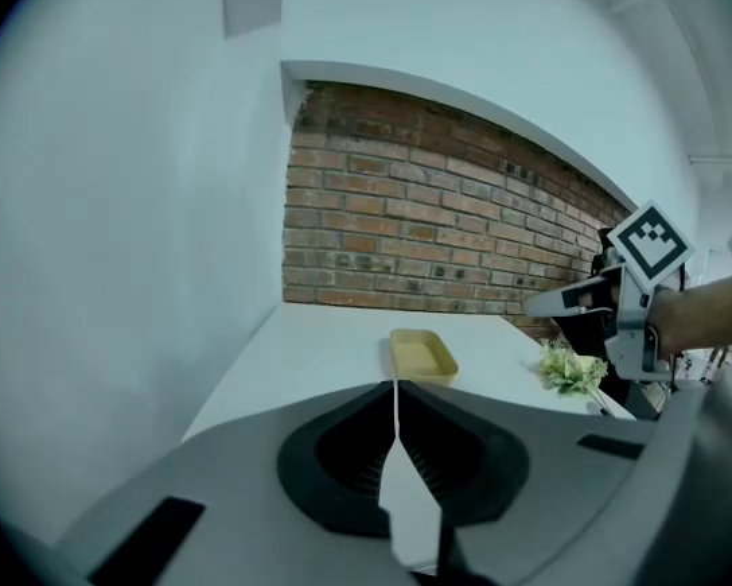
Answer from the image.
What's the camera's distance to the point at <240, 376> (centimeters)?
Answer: 32.8 cm
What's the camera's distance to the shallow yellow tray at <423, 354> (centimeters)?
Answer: 43.5 cm
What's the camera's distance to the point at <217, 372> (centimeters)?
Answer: 34.7 cm
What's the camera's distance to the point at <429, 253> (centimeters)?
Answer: 62.7 cm
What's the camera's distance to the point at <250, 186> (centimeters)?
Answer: 39.4 cm
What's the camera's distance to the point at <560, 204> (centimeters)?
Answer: 58.2 cm
